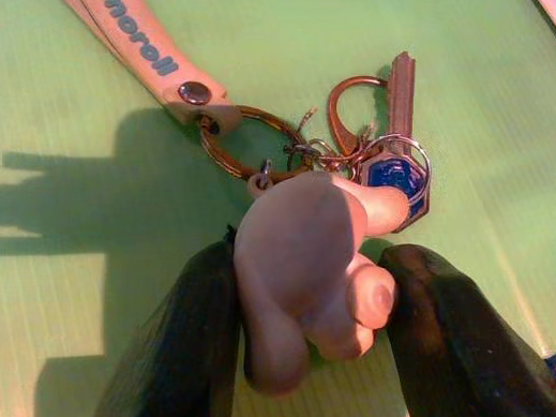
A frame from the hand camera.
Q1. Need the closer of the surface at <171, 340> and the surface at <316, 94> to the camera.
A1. The surface at <171, 340> is nearer.

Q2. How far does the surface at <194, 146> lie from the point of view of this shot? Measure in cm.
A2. 11.9 centimeters.

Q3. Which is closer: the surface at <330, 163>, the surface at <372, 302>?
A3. The surface at <372, 302> is nearer.

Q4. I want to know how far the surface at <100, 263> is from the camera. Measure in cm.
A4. About 10.5 centimeters from the camera.

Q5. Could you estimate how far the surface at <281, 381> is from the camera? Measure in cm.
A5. I'd say 8.3 centimeters.

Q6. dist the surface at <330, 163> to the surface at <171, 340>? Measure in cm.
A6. Around 6.9 centimeters.

